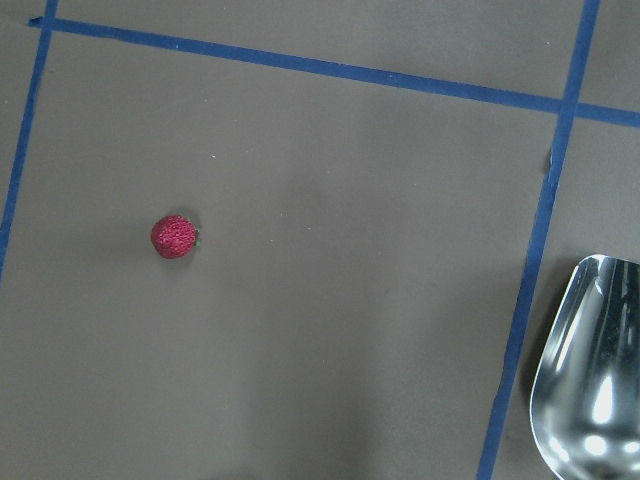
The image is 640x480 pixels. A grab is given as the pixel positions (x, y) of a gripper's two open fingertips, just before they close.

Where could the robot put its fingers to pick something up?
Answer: [[178, 202], [178, 272]]

